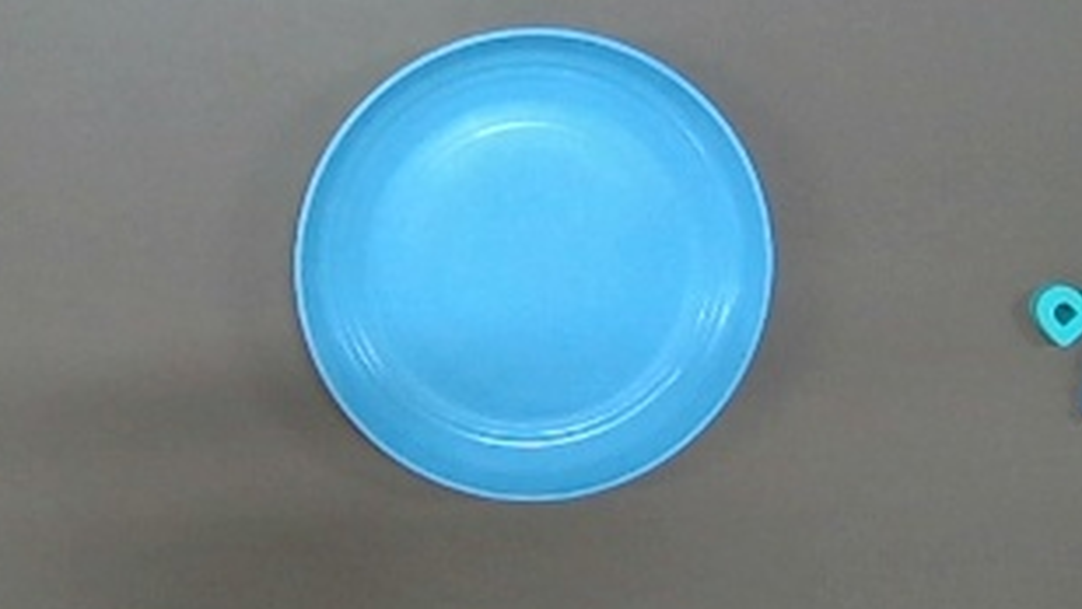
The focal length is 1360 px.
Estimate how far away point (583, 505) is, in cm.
59.4
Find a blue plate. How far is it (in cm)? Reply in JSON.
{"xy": [530, 246], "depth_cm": 57.9}
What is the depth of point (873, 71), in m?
0.582
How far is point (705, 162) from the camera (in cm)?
56.9
